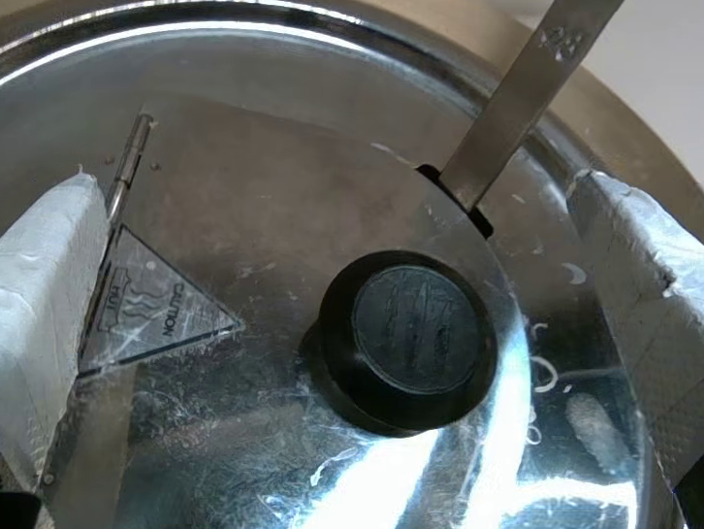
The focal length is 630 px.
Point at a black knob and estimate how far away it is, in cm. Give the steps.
Pixel: (398, 348)
Opposite edges: (320, 309), (490, 383)
Apparent span = sqrt((490 - 320)^2 + (383 - 309)^2) = 185 px
Real span: about 4.5 cm
Distance from the camera = focal length * real span / apparent span = 630 * 4.5 / 185 = 15.3 cm
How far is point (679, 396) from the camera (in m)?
0.091
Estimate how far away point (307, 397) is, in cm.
16.1
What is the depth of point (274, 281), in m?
0.176
